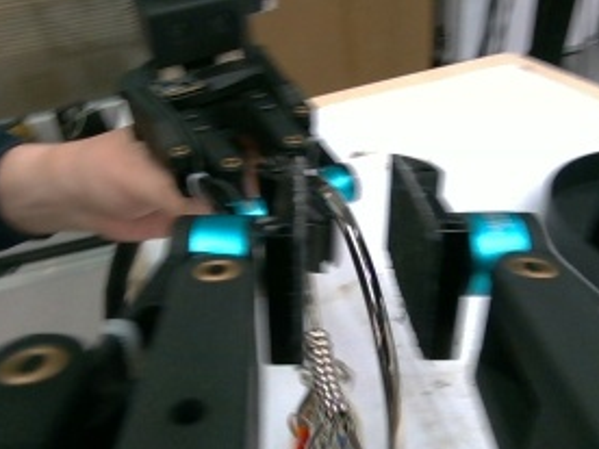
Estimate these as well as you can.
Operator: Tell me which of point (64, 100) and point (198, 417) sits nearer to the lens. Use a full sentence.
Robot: Comparing how far point (64, 100) and point (198, 417) are from the camera, the nearer is point (198, 417).
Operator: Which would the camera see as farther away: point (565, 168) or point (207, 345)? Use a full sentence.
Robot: Between point (565, 168) and point (207, 345), the greater distance from the camera belongs to point (565, 168).
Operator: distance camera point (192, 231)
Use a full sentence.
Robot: The distance between the lens and point (192, 231) is 8.8 cm.
